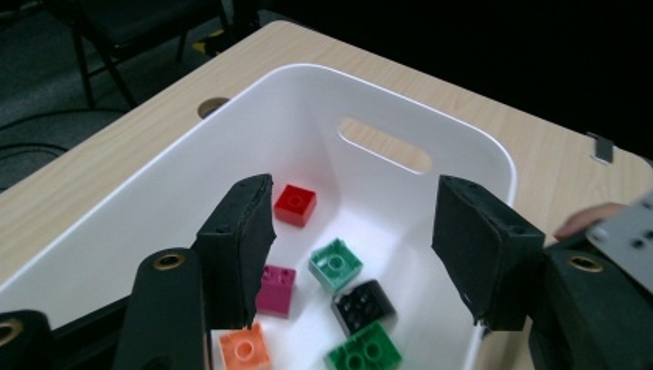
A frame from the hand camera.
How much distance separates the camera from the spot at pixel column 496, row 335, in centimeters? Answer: 28.8 centimeters
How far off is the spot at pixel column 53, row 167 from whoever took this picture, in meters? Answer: 0.360 meters
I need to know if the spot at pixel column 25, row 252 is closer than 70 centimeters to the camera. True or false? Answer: True
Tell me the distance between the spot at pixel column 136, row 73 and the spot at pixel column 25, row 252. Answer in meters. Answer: 1.416 meters
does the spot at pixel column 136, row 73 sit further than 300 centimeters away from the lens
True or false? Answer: False
